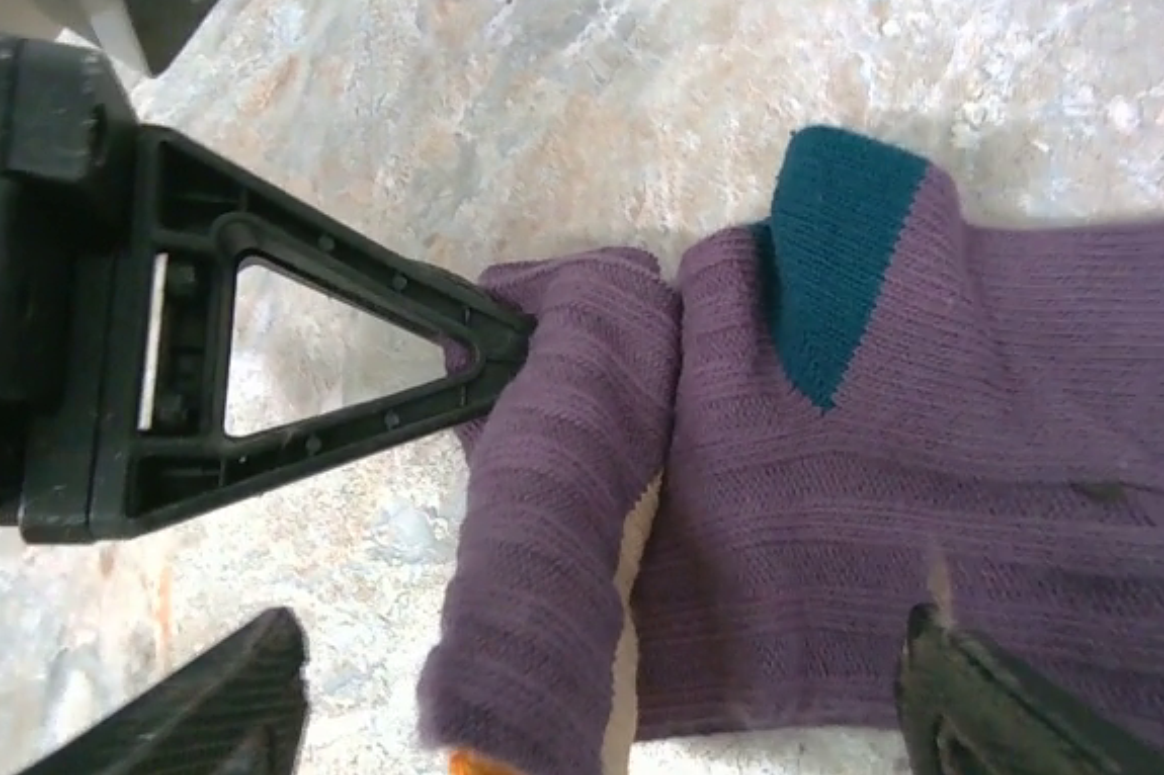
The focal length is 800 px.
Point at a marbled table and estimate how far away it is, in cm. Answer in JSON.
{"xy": [537, 39], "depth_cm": 21.3}
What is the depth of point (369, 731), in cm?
19.0
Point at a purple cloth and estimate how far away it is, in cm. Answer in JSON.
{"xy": [547, 525], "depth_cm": 12.4}
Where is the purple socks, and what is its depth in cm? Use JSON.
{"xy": [901, 484], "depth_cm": 12.8}
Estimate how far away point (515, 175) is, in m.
0.20
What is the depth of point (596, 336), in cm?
14.8
